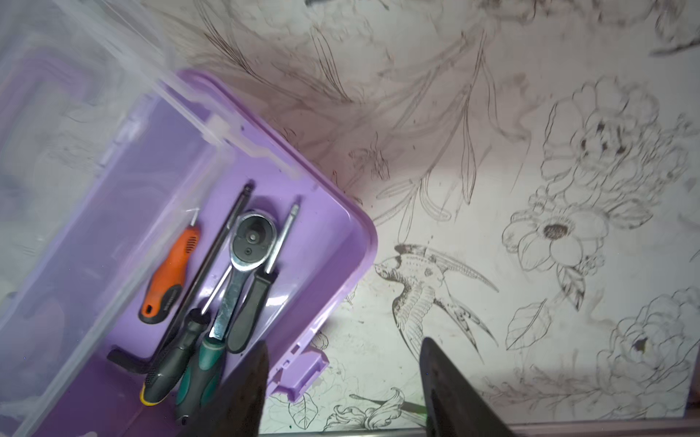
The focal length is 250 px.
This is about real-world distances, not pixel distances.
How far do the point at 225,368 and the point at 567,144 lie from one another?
37.3 centimetres

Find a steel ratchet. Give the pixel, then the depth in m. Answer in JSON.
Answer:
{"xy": [247, 246], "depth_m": 0.205}

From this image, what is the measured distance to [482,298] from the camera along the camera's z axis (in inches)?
9.44

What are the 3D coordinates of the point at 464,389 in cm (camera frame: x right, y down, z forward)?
(3.4, 4.6, 6.9)

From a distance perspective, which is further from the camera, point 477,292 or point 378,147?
point 477,292

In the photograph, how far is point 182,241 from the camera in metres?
0.206

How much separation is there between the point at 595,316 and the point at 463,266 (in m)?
0.147

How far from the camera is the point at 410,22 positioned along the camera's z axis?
201 millimetres

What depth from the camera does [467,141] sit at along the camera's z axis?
8.53 inches

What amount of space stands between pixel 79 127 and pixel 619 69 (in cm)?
46.2

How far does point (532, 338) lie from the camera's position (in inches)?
9.76

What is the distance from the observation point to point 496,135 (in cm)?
21.7

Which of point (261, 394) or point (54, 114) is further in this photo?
point (54, 114)

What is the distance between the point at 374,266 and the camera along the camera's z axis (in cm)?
23.2

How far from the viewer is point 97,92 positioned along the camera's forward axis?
0.201 meters

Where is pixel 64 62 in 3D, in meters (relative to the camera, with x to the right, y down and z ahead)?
(-0.225, -0.114, 0.197)

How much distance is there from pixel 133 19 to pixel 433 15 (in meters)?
0.240

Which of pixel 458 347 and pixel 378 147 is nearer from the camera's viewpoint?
pixel 378 147
